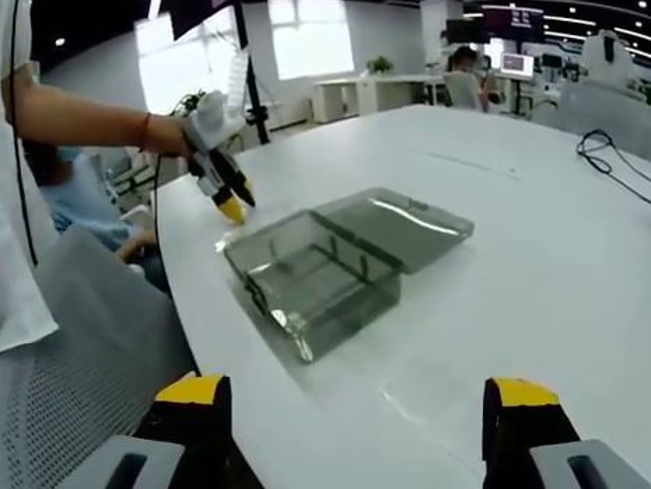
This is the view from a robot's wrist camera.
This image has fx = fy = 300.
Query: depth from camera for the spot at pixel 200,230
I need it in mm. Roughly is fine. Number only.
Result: 478
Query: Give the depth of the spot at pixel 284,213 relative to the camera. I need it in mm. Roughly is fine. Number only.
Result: 471
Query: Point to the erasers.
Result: erasers not found
